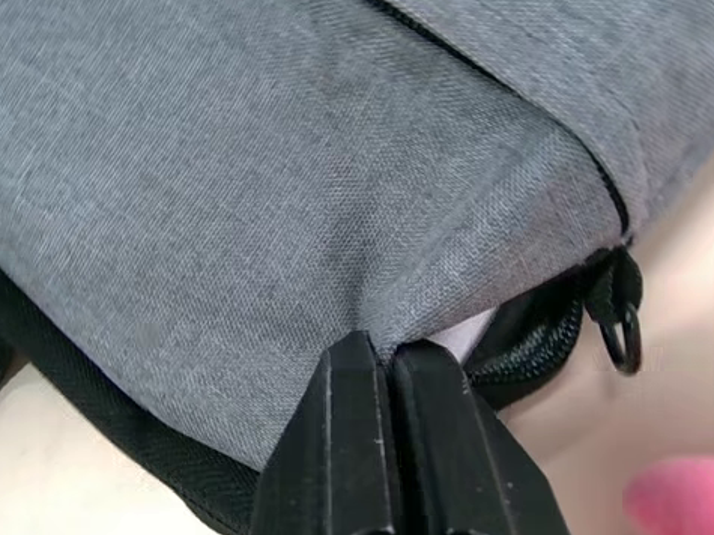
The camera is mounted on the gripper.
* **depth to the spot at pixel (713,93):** 9.4 centimeters
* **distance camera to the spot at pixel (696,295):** 11.9 centimeters
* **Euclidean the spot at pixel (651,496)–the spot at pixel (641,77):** 7.2 centimeters
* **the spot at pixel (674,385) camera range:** 11.6 centimeters
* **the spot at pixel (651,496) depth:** 10.6 centimeters
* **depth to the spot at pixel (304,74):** 10.1 centimeters
